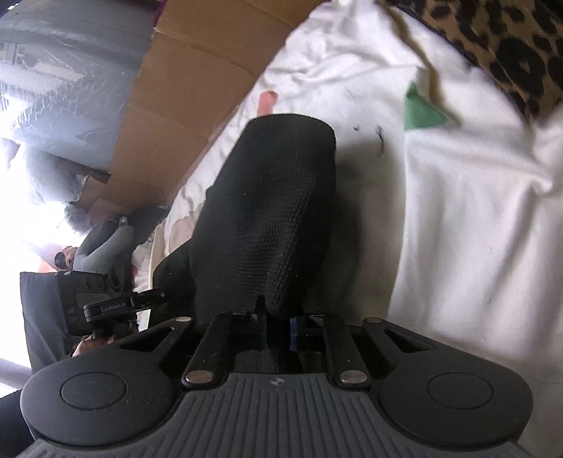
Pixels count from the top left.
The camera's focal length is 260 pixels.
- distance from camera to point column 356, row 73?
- About 18.5 centimeters
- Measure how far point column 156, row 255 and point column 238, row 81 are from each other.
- About 40.0 centimeters
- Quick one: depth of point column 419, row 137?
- About 11.8 centimeters
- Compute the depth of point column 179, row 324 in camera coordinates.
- About 8.1 centimeters
